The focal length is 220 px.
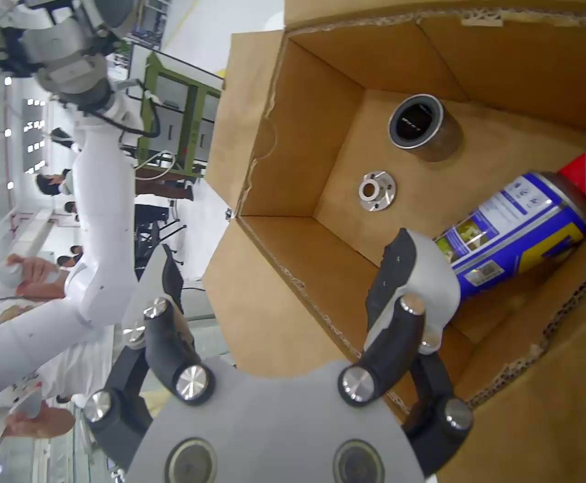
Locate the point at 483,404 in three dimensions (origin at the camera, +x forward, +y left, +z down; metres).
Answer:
(0.104, -0.110, 0.094)

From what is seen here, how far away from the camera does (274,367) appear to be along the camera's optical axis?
0.743ft

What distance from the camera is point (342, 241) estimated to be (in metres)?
0.352

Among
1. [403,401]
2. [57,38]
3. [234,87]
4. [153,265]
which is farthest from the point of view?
[234,87]

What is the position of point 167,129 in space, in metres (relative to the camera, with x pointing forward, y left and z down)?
(1.556, 0.830, -0.742)

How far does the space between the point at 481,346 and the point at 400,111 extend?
245mm

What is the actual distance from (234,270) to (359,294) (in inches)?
6.71

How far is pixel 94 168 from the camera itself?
308 millimetres

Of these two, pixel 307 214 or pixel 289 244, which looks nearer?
pixel 289 244

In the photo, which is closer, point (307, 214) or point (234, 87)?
point (234, 87)

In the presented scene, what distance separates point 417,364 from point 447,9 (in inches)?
7.18

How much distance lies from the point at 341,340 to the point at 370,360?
5.42 inches

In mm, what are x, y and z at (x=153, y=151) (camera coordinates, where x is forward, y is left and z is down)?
(1568, 934, -586)

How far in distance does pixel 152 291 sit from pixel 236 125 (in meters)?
0.261

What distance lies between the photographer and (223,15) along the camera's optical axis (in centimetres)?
225.2

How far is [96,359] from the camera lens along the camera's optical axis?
21.48 inches

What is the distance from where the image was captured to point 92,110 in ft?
0.855

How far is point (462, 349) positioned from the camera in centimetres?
20.3

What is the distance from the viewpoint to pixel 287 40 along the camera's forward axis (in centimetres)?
22.3

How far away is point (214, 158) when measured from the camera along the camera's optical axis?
33.2cm

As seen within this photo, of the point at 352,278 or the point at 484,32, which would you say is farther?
the point at 352,278

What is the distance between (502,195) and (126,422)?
25.6 cm

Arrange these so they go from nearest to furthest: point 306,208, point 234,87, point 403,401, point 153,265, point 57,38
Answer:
1. point 153,265
2. point 403,401
3. point 57,38
4. point 234,87
5. point 306,208
